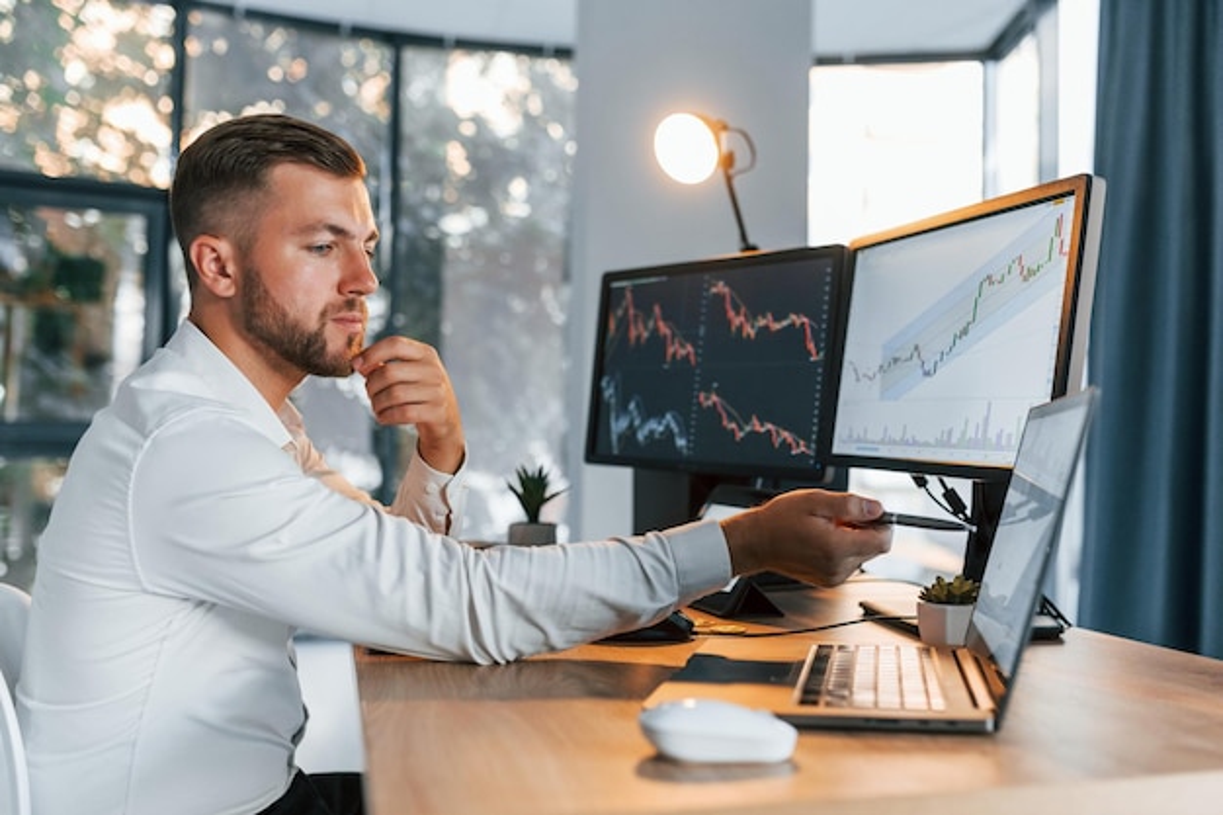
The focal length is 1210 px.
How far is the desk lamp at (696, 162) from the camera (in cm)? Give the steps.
Edges: (652, 141), (759, 250)
Real span ≈ 34.9 cm
Span in pixels = √((759 − 652)² + (250 − 141)²) = 153 px
Depth = focal length × real span ÷ span in pixels = 1210 × 34.9 ÷ 153 = 276.0 cm
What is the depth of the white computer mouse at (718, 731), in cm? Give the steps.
Edges: (641, 731), (796, 731)
Real span ≈ 10.4 cm
Span in pixels = 796 − 641 = 155 px
Depth = focal length × real span ÷ span in pixels = 1210 × 10.4 ÷ 155 = 81.2 cm
